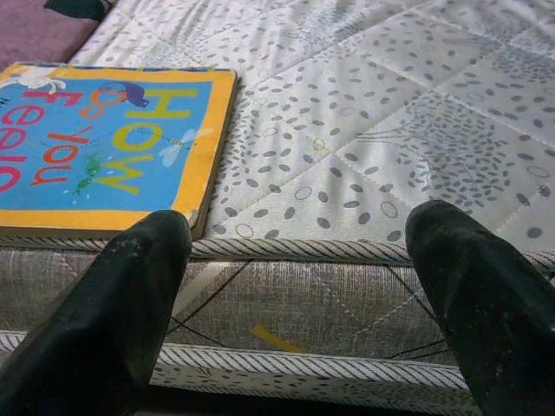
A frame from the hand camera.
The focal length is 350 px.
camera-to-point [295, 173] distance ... 21.5 cm
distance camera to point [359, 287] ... 17.5 cm
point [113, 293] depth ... 6.1 cm
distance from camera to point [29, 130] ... 24.1 cm
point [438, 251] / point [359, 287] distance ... 9.6 cm
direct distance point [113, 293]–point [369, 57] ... 29.2 cm
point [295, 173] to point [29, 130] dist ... 18.6 cm
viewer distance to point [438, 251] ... 8.3 cm
